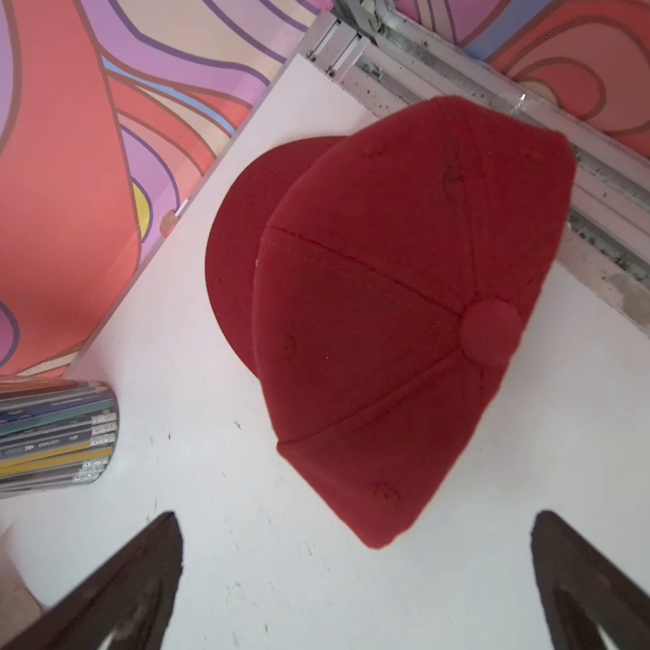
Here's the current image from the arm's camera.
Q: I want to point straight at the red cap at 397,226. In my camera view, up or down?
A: Shift up.
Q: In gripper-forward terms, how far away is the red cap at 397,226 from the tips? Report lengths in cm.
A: 5.4 centimetres along the approach axis.
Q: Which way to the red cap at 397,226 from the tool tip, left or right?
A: Right, judging by the image.
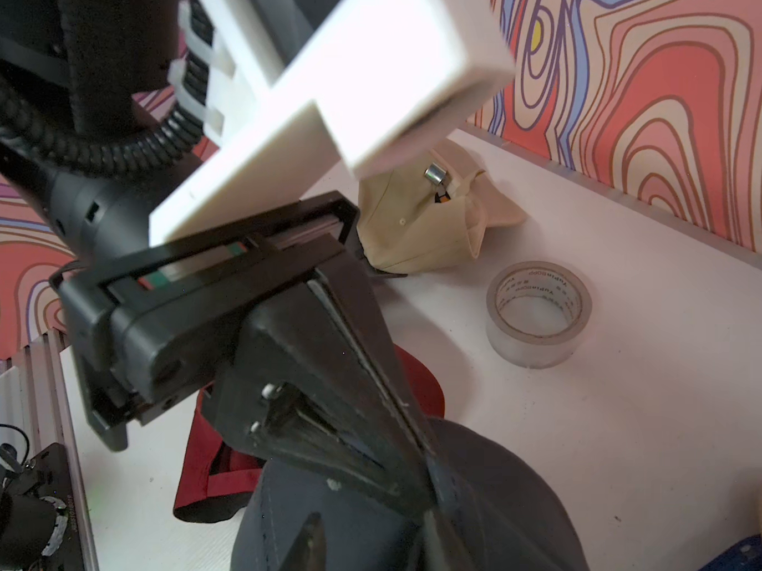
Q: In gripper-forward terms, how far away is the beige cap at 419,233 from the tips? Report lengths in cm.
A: 34.0 centimetres along the approach axis.
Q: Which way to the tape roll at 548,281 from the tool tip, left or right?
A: Right, judging by the image.
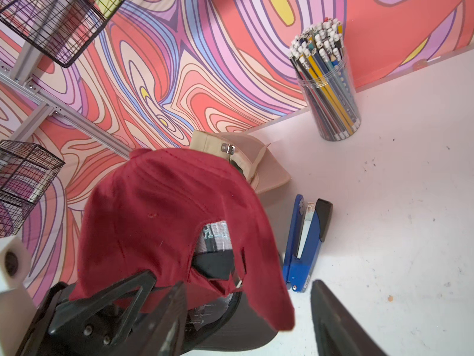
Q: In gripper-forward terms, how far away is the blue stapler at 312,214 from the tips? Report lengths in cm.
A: 22.8 centimetres along the approach axis.
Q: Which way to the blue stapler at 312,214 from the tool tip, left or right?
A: Right, judging by the image.
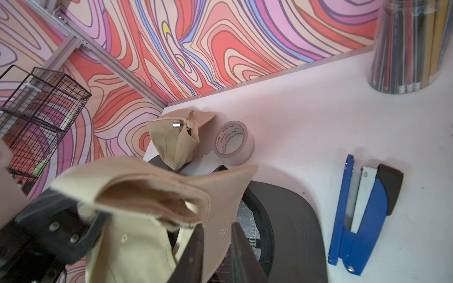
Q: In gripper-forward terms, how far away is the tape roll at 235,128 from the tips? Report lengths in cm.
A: 32.7 centimetres along the approach axis.
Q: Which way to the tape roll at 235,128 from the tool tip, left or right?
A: Right, judging by the image.
